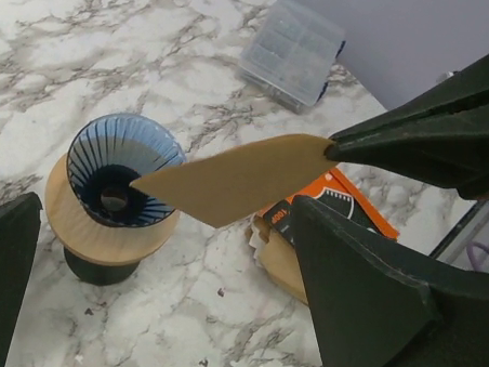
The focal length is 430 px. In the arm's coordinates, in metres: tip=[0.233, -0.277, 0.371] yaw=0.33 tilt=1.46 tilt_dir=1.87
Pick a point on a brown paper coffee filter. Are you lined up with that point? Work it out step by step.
Brown paper coffee filter: pixel (217, 188)
Going straight down, the gripper lands at: (94, 351)
Error right in the picture ≈ 0.046 m
Error up in the picture ≈ 0.050 m
Picture right, in the arm's axes = (cos(yaw), sin(yaw)) = (cos(0.33), sin(0.33)) = (0.946, 0.324)
Picture up, in the arm's axes = (-sin(yaw), cos(yaw)) = (-0.324, 0.946)
Move = error right × picture right + error up × picture up = 0.046 × (0.946, 0.324) + 0.050 × (-0.324, 0.946) = (0.027, 0.062) m
Goal = tip + move = (0.233, -0.277) + (0.027, 0.062) = (0.260, -0.215) m
Distance to move = √(0.027² + 0.062²) = 0.068 m
Lined up (within 0.02 m)? 0.068 ≥ 0.02, so no
